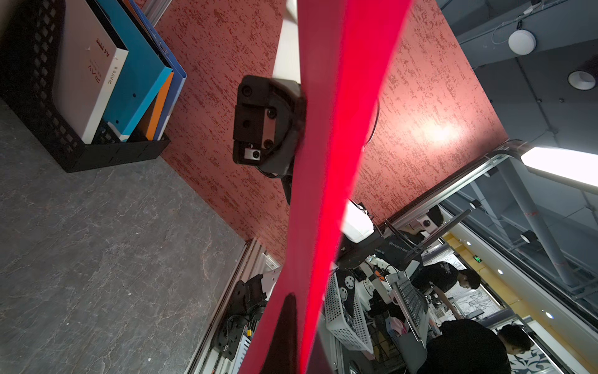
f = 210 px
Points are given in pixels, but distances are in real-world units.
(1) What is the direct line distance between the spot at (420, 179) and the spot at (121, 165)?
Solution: ~958 mm
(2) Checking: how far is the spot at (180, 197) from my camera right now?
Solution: ~702 mm
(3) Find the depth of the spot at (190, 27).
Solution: ~656 mm
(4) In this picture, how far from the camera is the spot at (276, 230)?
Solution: ~869 mm
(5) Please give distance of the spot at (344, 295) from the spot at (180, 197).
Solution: ~862 mm
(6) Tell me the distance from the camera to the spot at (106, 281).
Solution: ~419 mm
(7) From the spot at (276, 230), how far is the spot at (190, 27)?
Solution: ~715 mm
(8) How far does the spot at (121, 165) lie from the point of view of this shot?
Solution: ~595 mm
